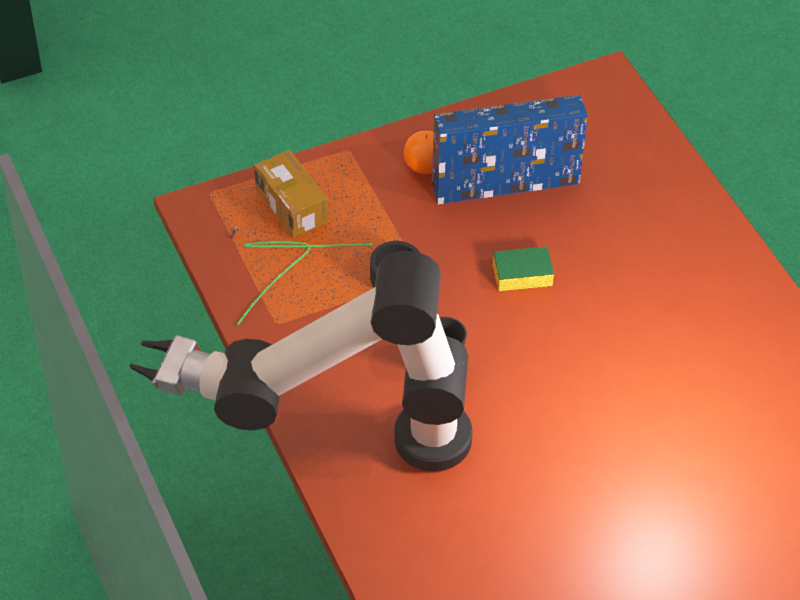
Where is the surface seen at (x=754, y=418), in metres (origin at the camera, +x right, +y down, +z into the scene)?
(0.603, 0.202, 3.362)

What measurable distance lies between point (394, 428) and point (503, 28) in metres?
2.232

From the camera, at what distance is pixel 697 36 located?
529.3 cm

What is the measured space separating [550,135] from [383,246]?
0.367 metres

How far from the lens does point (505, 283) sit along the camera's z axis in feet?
11.544

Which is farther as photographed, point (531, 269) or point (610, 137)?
point (610, 137)

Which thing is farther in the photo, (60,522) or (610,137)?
(60,522)

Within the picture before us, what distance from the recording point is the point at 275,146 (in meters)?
5.018

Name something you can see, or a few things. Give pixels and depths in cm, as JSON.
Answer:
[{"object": "box", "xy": [508, 148], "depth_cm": 358.7}]

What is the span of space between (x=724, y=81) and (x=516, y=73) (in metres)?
0.546

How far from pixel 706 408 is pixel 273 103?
2059 mm

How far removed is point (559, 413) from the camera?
3365 mm

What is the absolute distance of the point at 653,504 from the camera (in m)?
3.249

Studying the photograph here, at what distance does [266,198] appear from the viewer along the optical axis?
3.649 metres

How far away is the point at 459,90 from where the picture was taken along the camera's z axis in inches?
202.88

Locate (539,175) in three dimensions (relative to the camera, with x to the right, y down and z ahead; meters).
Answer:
(0.258, -0.231, 3.660)

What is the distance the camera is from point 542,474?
328.5 centimetres

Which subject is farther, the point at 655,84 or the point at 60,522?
the point at 655,84
